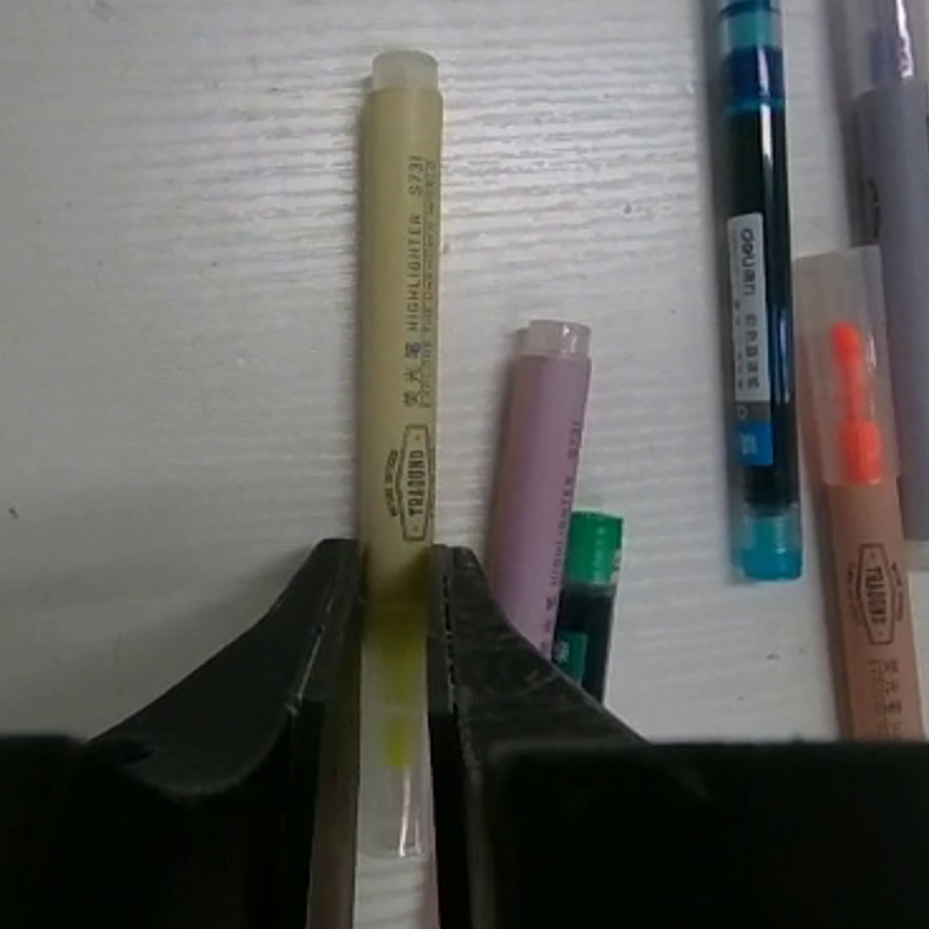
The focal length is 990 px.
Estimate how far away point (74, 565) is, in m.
0.146
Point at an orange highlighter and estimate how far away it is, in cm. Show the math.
Location: (842, 336)
Edges: (824, 499), (897, 492)
Apparent size = sqrt((897 - 824)**2 + (499 - 492)**2) = 73 px
Physical size ~ 1.2 cm
Depth = focal length * physical size / apparent size = 990 * 1.2 / 73 = 16.3 cm
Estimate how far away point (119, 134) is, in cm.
14.4
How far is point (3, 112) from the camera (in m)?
0.141
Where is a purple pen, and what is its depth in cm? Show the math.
Location: (540, 456)
Edges: (496, 481), (571, 491)
Apparent size = sqrt((571 - 496)**2 + (491 - 481)**2) = 76 px
Physical size ~ 1.2 cm
Depth = focal length * physical size / apparent size = 990 * 1.2 / 76 = 15.6 cm
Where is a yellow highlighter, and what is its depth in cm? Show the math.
Location: (406, 101)
Edges: (390, 852), (404, 51)
Apparent size = sqrt((404 - 390)**2 + (852 - 51)**2) = 801 px
Physical size ~ 11.5 cm
Depth = focal length * physical size / apparent size = 990 * 11.5 / 801 = 14.2 cm
